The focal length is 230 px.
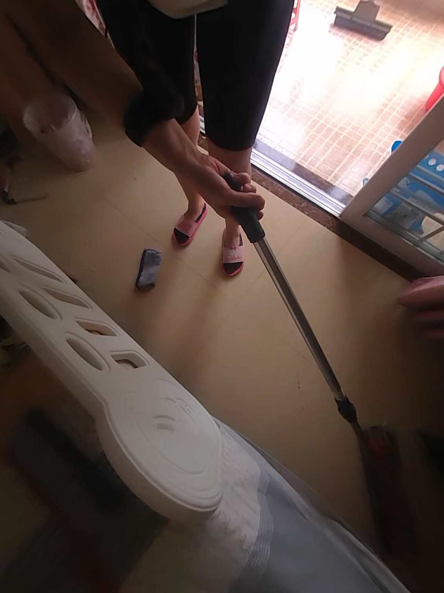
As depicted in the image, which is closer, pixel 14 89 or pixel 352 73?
pixel 14 89

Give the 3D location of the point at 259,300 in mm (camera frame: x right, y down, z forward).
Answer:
(178, 11, 1116)

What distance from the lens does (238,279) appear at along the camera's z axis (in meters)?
1.121

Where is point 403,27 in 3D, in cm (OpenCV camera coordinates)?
(115.9, -172.5, 142.8)

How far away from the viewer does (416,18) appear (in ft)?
4.681

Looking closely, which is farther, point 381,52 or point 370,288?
point 381,52

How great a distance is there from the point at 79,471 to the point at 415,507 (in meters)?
1.078

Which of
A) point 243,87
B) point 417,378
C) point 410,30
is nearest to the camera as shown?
point 243,87

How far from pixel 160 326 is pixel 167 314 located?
62 mm

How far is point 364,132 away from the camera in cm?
129.1

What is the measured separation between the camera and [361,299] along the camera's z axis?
1090 millimetres

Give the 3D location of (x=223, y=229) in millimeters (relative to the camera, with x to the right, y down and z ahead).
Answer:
(5, -342, 1137)

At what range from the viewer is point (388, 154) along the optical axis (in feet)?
4.184

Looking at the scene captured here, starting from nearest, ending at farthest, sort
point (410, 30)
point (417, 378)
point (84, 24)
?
point (84, 24)
point (417, 378)
point (410, 30)

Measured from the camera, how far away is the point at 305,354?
1034 mm

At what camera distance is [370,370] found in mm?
1044

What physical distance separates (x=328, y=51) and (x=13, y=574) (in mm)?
2681

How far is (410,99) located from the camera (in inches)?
52.91

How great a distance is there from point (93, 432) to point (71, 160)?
1426 mm

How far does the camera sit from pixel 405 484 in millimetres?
885

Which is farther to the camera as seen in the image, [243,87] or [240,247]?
[240,247]

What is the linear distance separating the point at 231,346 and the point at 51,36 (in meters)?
1.016

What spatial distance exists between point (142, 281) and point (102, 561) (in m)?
0.857
